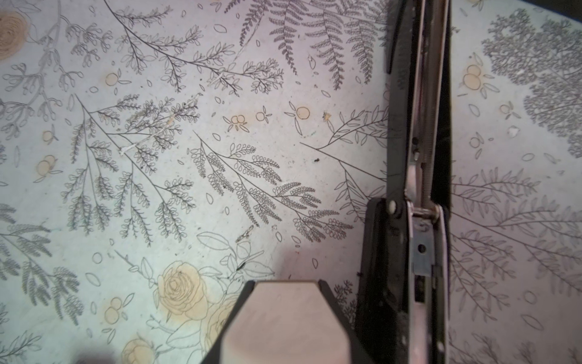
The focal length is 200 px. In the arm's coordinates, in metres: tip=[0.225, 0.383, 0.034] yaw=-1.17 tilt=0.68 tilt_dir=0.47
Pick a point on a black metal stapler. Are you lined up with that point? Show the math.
Black metal stapler: at (415, 126)
Where the gripper would land if it went straight down: (287, 280)
Offset right in the image ≈ 0.065 m
Offset up in the image ≈ 0.074 m
Image right, in the arm's axes = (cos(yaw), sin(yaw)) = (cos(-1.17), sin(-1.17)) = (0.390, -0.921)
Image up, in the arm's axes = (-sin(yaw), cos(yaw)) = (0.921, 0.390)
Move = offset right · image right + offset up · image up = 0.065 · (0.390, -0.921) + 0.074 · (0.921, 0.390) = (0.094, -0.031) m
Goal = tip + move = (0.225, 0.383) + (0.094, -0.031) = (0.319, 0.352) m
Distance to move = √(0.094² + (-0.031)²) = 0.099 m
Lined up (within 0.02 m)? 0.099 ≥ 0.02, so no
